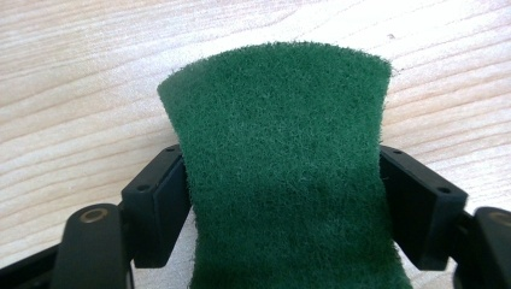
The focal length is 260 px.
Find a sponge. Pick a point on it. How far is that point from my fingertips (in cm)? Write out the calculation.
Where the fingertips would meet: at (277, 162), depth ≈ 11.4 cm
Sponge: at (271, 105), depth ≈ 6.8 cm
Forward = object depth − fingertip depth = 6.8 − 11.4 = -4.6 cm
Right of the fingertips ≈ -0.5 cm
Down from the fingertips ≈ -1.8 cm
Straight-line distance = √(forward² + right² + down²) = √((-4.6)² + (-0.5)² + (-1.8)²) = 5.0 cm
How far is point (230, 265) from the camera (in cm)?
7.0
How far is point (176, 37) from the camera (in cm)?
11.1
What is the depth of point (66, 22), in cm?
11.2
